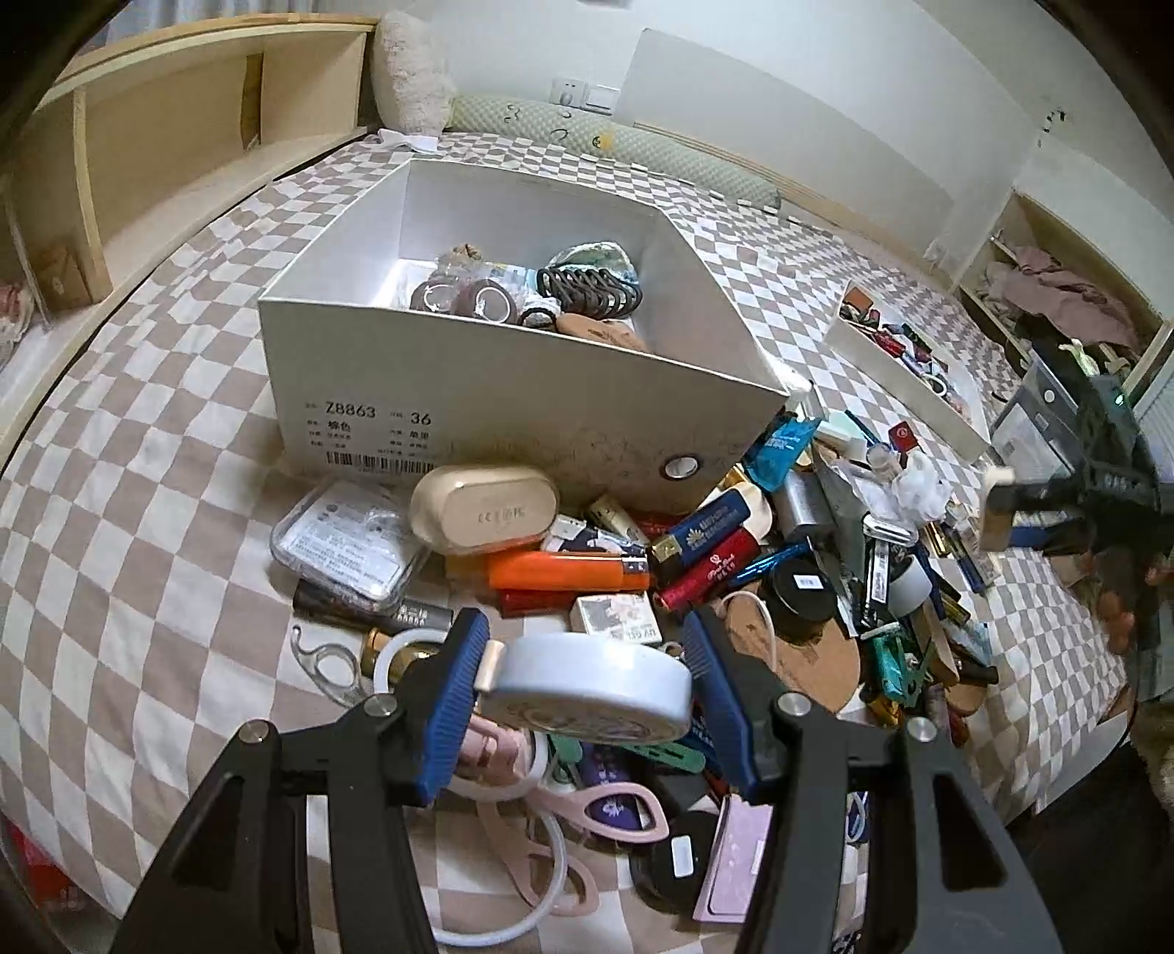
- With the camera at the origin and axes x right, y up, z forward, what are the coordinates of the round white tape roll in centimeters?
= 0.2, -3.8, 8.8
- Locate the orange lighter in 3D relative to the camera. Output x, y, z in centimeters, where the axes are x right, y up, z forward.
= -0.7, -3.4, 22.1
- Please provide the camera-relative position of the black hair clip as an (x, y, z) triple in centimeters, using the convention x right, y up, z forward.
= 0.4, 18.1, 36.0
